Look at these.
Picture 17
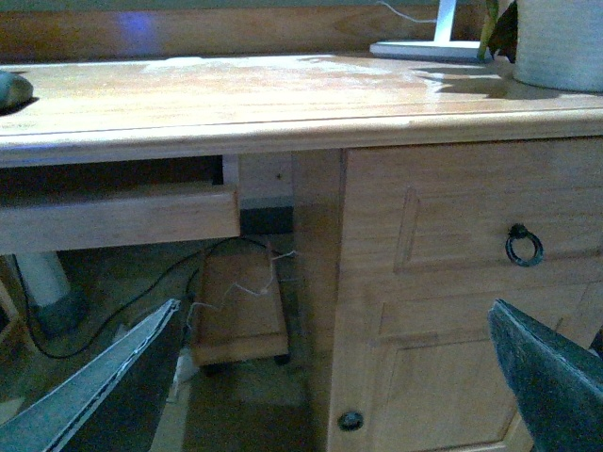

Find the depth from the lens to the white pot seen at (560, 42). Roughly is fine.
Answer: 402 millimeters
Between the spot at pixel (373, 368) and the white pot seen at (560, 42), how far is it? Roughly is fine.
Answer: 454 millimeters
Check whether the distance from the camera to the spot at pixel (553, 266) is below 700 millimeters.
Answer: Yes
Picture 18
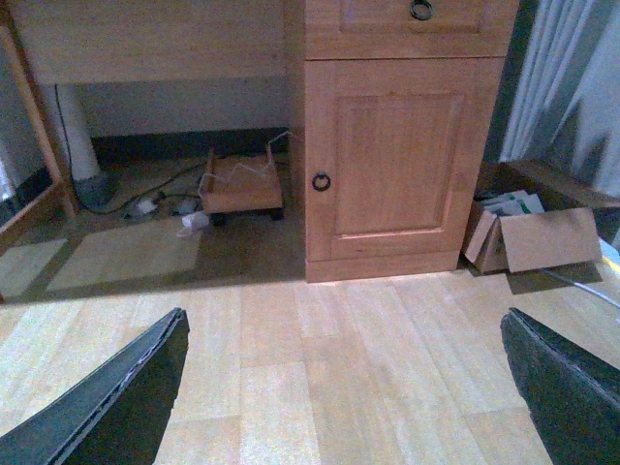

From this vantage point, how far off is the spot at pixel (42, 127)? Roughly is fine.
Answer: 1193 millimeters
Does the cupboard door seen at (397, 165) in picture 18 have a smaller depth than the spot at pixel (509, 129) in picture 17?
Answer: No
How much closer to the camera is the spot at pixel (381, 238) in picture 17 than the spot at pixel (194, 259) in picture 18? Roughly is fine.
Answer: 692 millimeters
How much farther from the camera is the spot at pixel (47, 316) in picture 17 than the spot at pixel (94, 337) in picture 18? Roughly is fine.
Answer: 353 millimeters
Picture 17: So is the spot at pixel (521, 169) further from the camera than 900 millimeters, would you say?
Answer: No
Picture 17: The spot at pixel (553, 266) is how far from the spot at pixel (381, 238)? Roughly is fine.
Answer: 234 millimeters
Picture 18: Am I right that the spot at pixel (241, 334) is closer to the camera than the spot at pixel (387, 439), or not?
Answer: No
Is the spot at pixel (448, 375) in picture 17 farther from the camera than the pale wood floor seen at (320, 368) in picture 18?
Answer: No
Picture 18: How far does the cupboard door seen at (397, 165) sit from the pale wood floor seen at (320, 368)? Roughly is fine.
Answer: 464 millimeters
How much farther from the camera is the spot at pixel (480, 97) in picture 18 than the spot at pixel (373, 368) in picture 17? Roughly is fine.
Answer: 270 millimeters
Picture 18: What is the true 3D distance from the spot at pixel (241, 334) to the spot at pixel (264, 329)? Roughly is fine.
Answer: 52 millimeters
